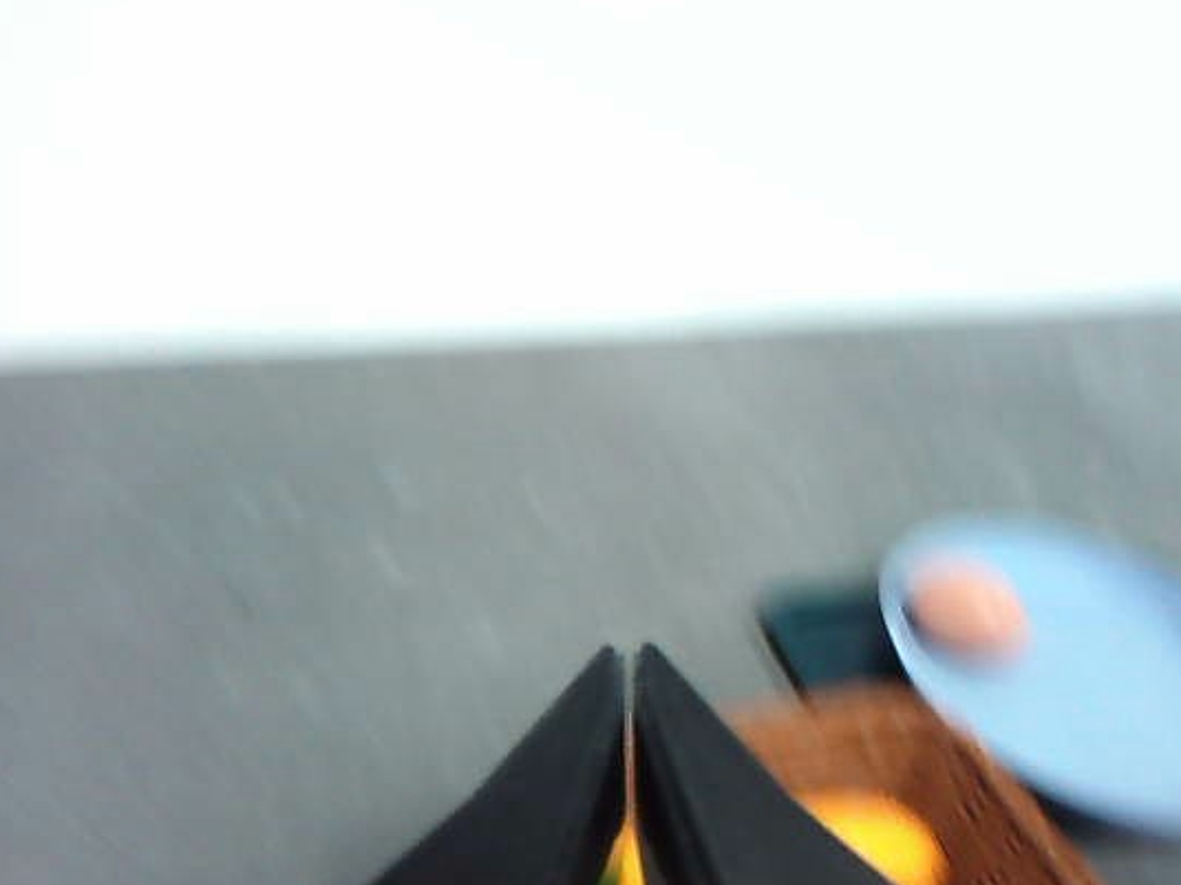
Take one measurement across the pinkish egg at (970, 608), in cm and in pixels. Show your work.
Physical size ≈ 5.6 cm
Endpoints: (910, 608), (1023, 608)
Size in the image = 1023 − 910 = 113 px
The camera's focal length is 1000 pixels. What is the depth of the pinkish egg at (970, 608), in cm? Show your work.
Depth = focal length × physical size / size in the image = 1000 × 5.6 / 113 = 49.6 cm
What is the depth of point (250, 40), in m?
0.654
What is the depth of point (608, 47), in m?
0.736
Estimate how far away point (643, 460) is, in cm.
67.5
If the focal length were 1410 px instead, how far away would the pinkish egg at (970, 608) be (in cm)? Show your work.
Depth = focal length × physical size / size in the image = 1410 × 5.6 / 113 = 69.9 cm
